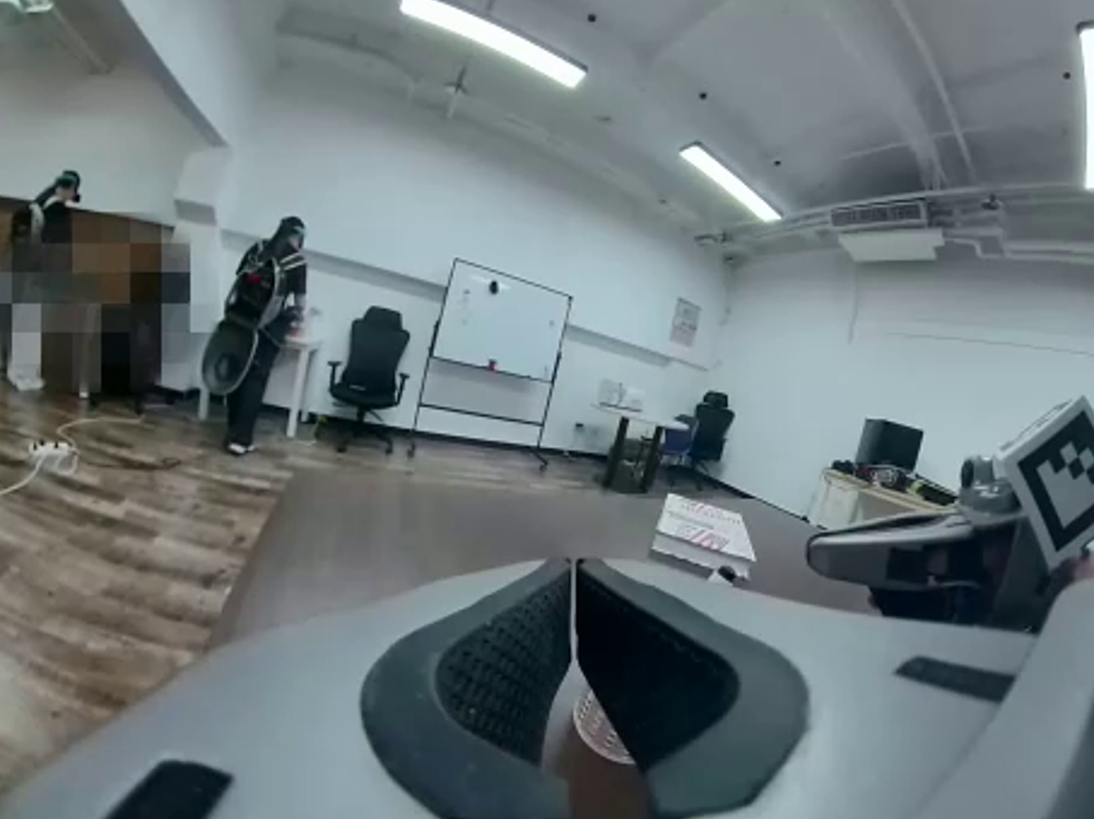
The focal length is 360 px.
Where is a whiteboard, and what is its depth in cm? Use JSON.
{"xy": [502, 321], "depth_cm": 327.4}
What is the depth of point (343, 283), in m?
2.782
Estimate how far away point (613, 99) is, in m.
2.597
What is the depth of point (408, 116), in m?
2.702
